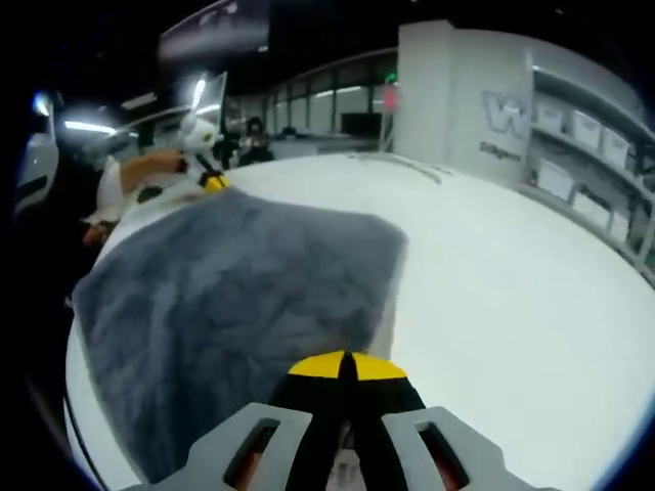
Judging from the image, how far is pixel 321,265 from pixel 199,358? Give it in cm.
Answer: 12.2 cm
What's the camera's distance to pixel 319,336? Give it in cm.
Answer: 12.5 cm
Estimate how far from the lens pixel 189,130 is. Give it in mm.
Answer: 295 mm
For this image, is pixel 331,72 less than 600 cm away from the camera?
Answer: Yes
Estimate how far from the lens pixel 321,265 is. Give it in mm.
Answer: 184 mm
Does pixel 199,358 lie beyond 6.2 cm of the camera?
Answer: Yes
